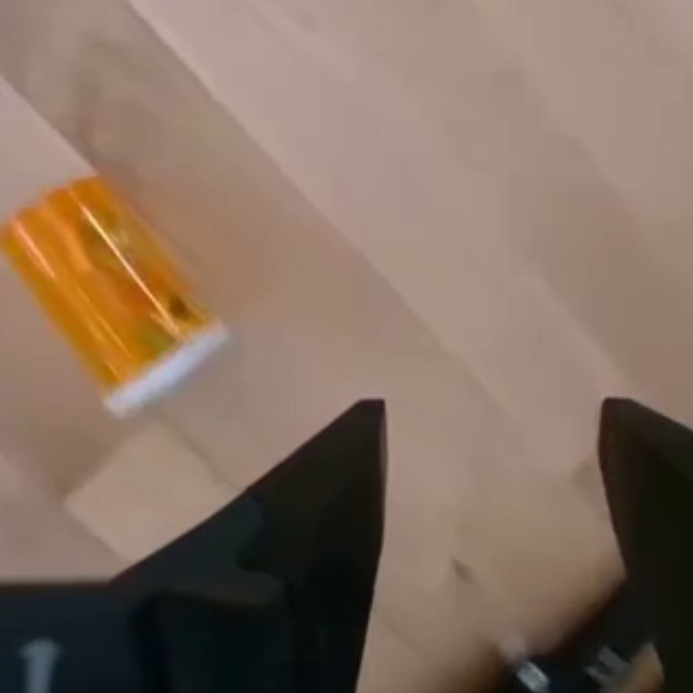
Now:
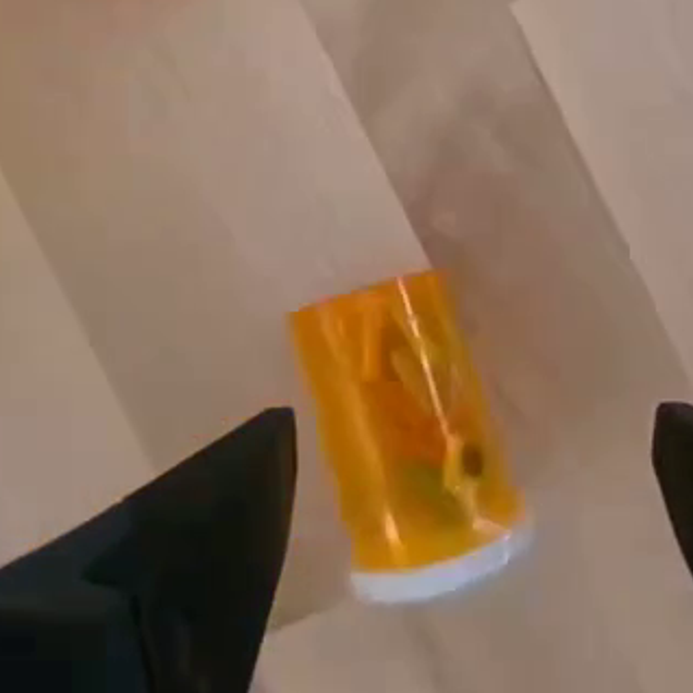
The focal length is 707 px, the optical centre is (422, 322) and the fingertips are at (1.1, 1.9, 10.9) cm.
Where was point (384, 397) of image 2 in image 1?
[100, 283]
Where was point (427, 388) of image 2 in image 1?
[123, 265]
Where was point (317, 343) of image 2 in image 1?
[24, 254]
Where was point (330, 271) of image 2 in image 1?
[15, 199]
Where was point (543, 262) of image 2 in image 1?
[190, 156]
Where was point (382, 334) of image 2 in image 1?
[78, 236]
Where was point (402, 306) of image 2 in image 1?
[79, 208]
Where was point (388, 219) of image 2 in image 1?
[56, 151]
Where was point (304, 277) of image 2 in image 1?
out of view
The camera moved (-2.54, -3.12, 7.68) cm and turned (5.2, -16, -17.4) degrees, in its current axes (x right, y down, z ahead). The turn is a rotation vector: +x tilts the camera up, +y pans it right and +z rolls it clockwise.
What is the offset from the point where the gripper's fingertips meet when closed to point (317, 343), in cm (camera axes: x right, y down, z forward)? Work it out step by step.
In image 1: (24, 254)
Lens distortion: small
Corrected for the turn = (24, 254) rotated by (-5.2, 16, 17.4) degrees = (278, 246)
Disparity in y = 246 - 343 = -97 px
Pixels from centre = 246 - 322 = -76 px
Depth = (focal length * move down - pixels from centre * move ahead) / disparity = (707 * (-3.12) - (-76) * 7.68) / (-97) = (-2205.84 - (-583.68)) / (-97) = -1622.16 / (-97) = 16.7 cm
Right of the camera = (x - centre x) * depth / focal length = (317 - 422) * 16.7 / 707 = -2.5 cm
Down from the camera = (y - centre y) * depth / focal length = (343 - 322) * 16.7 / 707 = 0.5 cm
Offset = (right, down, depth) - fingertips = (-2.5, 0.5, 16.7) - (1.1, 1.9, 10.9) = (-3.6, -1.4, 5.8) cm
Between the fingers? no
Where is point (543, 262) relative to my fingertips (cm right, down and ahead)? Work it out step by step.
In image 1: (190, 156)
Lens distortion: small
Corrected for the turn = (190, 156) rotated by (-5.2, 16, 17.4) degrees = (441, 198)
Disparity in x = 441 - 543 = -102 px
Pixels from centre = 441 - 422 = 19 px
Depth = (focal length * move right - pixels from centre * move ahead) / disparity = (707 * (-2.54) - 19 * 7.68) / (-102) = (-1795.78 - 145.92) / (-102) = -1941.7 / (-102) = 19.0 cm
Right of the camera = (x - centre x) * depth / focal length = (543 - 422) * 19.0 / 707 = 3.3 cm
Down from the camera = (y - centre y) * depth / focal length = (262 - 322) * 19.0 / 707 = -1.6 cm
Offset = (right, down, depth) - fingertips = (3.3, -1.6, 19.0) - (1.1, 1.9, 10.9) = (2.2, -3.5, 8.1) cm
Between the fingers? no
